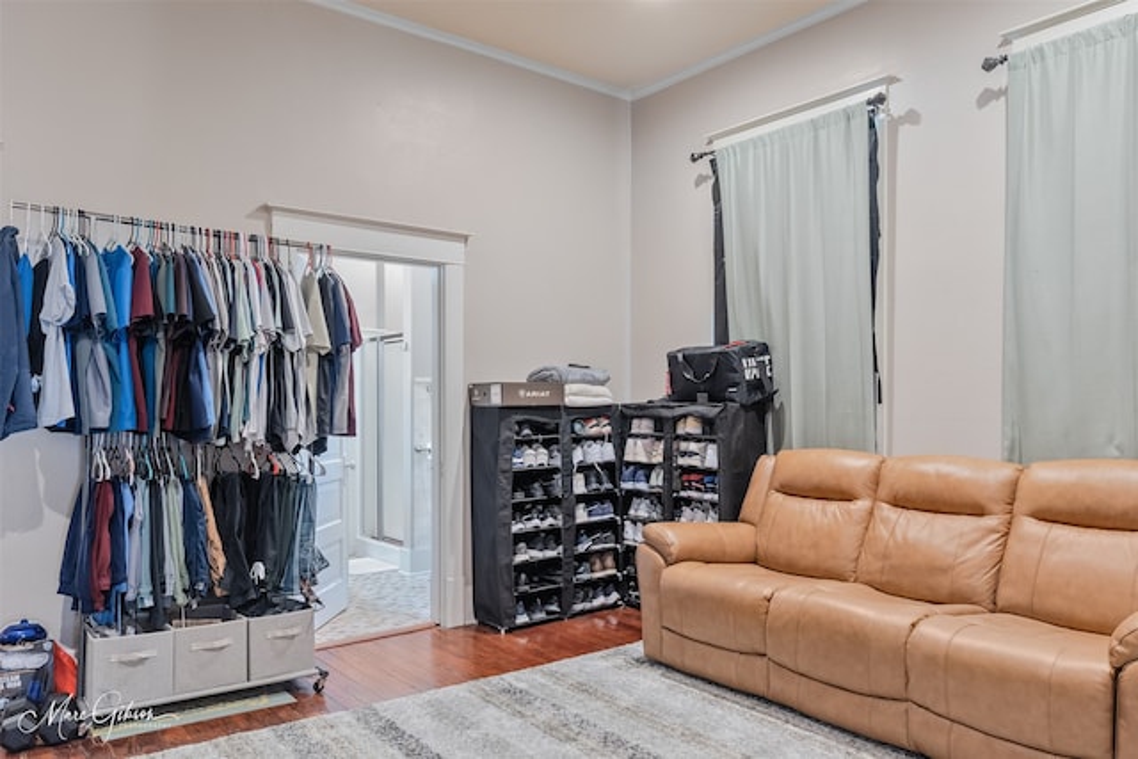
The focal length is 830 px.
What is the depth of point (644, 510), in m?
4.988
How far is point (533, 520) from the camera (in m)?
4.766
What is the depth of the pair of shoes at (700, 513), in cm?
469.9
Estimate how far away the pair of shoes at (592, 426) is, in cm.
502.3
